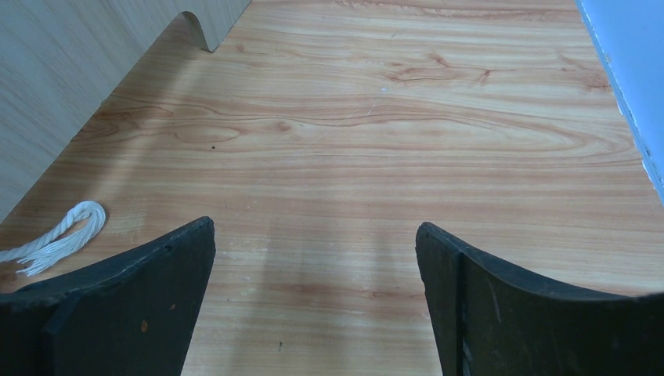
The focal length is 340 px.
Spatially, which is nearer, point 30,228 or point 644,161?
point 30,228

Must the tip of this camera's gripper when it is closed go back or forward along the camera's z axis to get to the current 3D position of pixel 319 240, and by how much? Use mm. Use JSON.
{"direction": "forward", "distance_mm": 56}

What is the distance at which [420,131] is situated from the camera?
0.795 feet

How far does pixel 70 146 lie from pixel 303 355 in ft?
0.67

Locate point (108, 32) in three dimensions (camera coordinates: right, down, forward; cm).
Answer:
(-11.3, -7.9, 17.0)

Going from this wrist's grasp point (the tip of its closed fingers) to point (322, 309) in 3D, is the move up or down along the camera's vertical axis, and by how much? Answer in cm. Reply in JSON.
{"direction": "down", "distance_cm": 5.2}

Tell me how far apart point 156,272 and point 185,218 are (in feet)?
0.38

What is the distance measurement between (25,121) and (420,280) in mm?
212

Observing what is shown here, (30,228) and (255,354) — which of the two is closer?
(255,354)

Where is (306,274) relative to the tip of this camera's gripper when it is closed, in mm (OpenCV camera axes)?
(-7, 34, 47)

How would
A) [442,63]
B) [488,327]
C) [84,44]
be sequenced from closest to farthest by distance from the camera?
[488,327]
[84,44]
[442,63]

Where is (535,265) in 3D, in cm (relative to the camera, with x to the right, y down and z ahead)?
(12.7, 4.9, 20.5)

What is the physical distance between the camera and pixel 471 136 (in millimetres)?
243

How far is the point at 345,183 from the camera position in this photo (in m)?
0.22

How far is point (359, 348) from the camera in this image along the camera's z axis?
181 millimetres

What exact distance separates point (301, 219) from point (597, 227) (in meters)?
0.19

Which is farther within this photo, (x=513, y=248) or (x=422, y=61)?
(x=422, y=61)

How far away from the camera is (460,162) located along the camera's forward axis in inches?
9.19

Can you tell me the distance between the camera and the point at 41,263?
0.19m

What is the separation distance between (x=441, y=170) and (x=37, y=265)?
252 millimetres

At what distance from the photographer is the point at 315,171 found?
225 millimetres

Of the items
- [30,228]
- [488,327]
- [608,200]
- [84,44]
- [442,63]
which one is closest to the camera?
[488,327]

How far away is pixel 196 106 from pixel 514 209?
9.10 inches

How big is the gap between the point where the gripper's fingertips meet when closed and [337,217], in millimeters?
64

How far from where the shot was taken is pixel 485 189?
22.6cm

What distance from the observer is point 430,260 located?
128 mm

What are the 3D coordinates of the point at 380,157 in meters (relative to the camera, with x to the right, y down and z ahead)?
(0.036, -0.020, 0.232)
